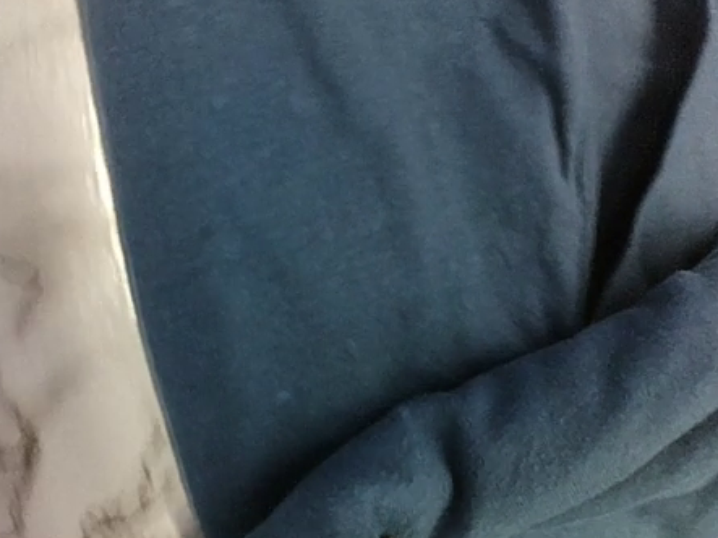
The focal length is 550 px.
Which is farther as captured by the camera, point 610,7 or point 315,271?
point 610,7

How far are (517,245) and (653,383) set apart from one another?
0.173ft

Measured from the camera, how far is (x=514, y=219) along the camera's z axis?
0.436 ft

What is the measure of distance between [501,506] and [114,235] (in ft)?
0.324

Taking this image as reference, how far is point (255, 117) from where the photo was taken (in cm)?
9.5

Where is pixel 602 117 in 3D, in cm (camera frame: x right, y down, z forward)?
(7.3, -4.6, 14.9)

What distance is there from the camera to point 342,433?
0.372 feet

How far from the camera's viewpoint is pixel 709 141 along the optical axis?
0.176m

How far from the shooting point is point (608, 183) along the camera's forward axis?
15.3 centimetres

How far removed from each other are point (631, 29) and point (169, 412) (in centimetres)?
17.3

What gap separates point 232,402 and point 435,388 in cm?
5.0

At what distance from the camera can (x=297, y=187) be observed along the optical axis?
102 mm

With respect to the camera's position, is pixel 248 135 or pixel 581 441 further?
pixel 581 441

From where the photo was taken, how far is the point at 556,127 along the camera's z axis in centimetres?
13.5

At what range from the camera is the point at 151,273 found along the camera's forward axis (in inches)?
3.50

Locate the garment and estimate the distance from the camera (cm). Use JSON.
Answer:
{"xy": [365, 195], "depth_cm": 11.0}

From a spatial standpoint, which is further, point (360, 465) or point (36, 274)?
point (360, 465)

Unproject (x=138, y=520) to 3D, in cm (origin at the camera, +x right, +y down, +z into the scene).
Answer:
(-4.3, 4.9, 9.3)
